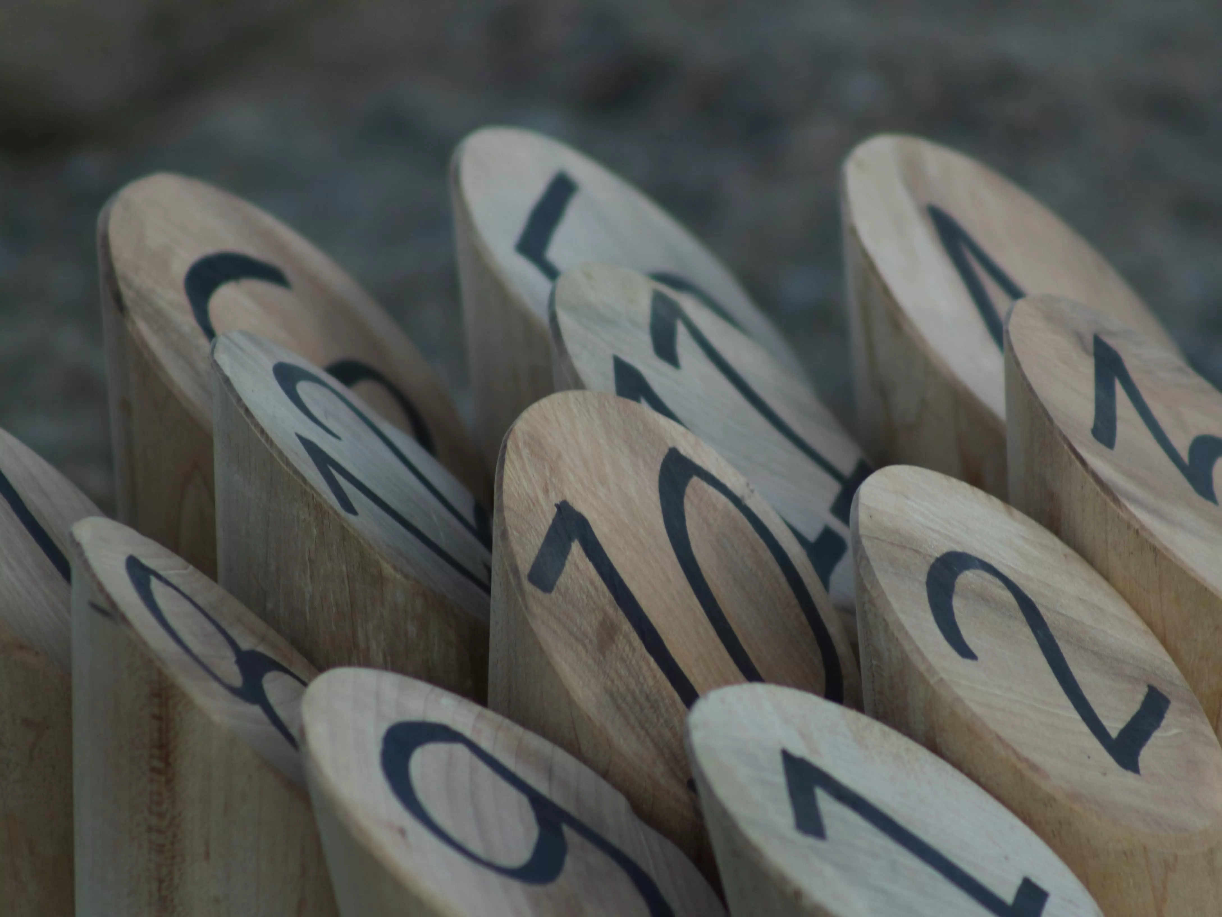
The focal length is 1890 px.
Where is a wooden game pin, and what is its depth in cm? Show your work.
Position in the image: (642, 594)
Endpoints: (564, 392), (712, 866)
Size in the image = √((712 − 564)² + (866 − 392)²) = 497 px
Actual size ≈ 7.8 cm
Distance = focal length × actual size ÷ size in the image = 1890 × 7.8 ÷ 497 = 29.7 cm
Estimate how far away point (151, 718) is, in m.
0.271
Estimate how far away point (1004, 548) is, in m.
0.311
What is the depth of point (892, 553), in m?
0.290
